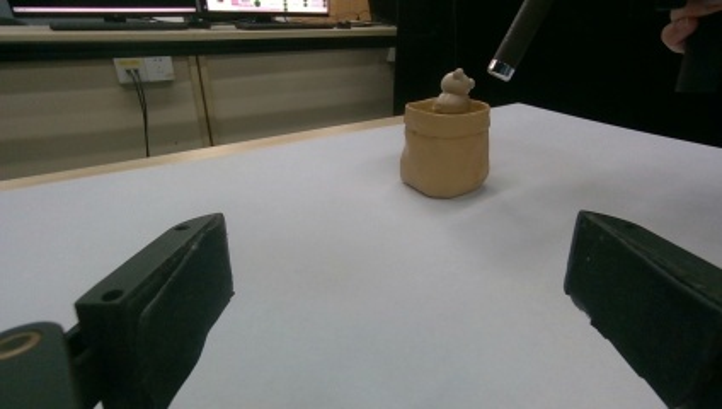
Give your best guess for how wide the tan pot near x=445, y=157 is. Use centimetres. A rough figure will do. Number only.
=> 7
